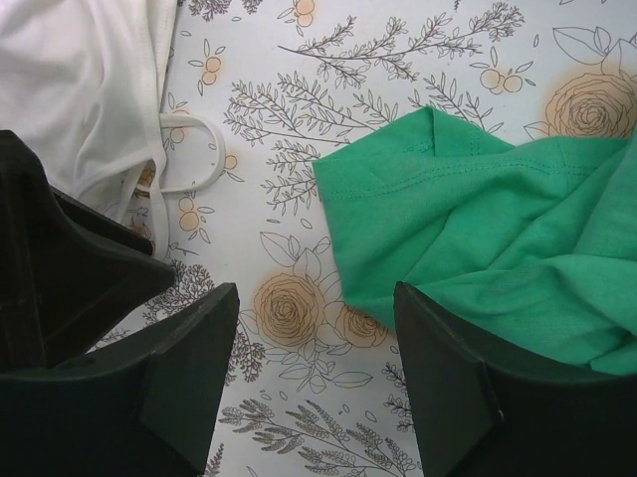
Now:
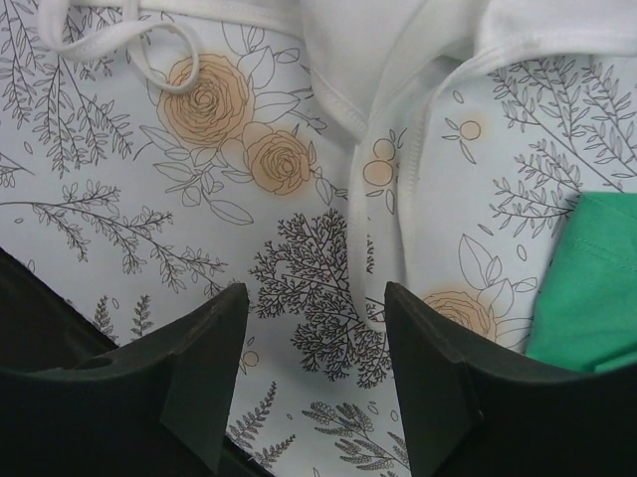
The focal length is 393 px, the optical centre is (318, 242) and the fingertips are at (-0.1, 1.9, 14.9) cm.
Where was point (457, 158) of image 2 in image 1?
[231, 184]
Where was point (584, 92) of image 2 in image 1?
[287, 97]
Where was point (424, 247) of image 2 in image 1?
[240, 254]
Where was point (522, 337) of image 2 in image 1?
[341, 286]
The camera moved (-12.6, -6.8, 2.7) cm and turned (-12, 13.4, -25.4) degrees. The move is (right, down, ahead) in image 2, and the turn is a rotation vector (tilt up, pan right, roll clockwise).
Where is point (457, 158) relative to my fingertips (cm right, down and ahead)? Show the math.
In image 1: (231, 184)
Lens distortion: small
Without the rotation = (231, 184) rotated by (12, -13.4, 25.4) degrees = (180, 31)
Shift in x = 180 - 457 = -277 px
Pixels from centre = 180 - 318 = -138 px
Depth = (focal length · move right - pixels from centre · move ahead) / shift = (393 · (-12.6) - (-138) · 2.7) / (-277) = (-4951.8 - (-372.6)) / (-277) = -4579.2 / (-277) = 16.5 cm
Right of the camera = (x - centre x) · depth / focal length = (457 - 318) · 16.5 / 393 = 5.8 cm
Down from the camera = (y - centre y) · depth / focal length = (158 - 242) · 16.5 / 393 = -3.5 cm
From the fingertips = (right, down, depth) - fingertips = (5.8, -3.5, 16.5) - (-0.1, 1.9, 14.9) = (5.9, -5.4, 1.6) cm
Between the fingers? no
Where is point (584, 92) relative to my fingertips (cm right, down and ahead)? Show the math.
In image 1: (287, 97)
Lens distortion: small
Without the rotation = (287, 97) rotated by (12, -13.4, 25.4) degrees = (281, -30)
Shift in x = 281 - 584 = -303 px
Pixels from centre = 281 - 318 = -37 px
Depth = (focal length · move right - pixels from centre · move ahead) / shift = (393 · (-12.6) - (-37) · 2.7) / (-303) = (-4951.8 - (-99.9)) / (-303) = -4851.9 / (-303) = 16.0 cm
Right of the camera ≈ 11.0 cm
Down from the camera ≈ -6.2 cm
From the fingertips = (right, down, depth) - fingertips = (11.0, -6.2, 16.0) - (-0.1, 1.9, 14.9) = (11.1, -8.1, 1.1) cm
Between the fingers? no
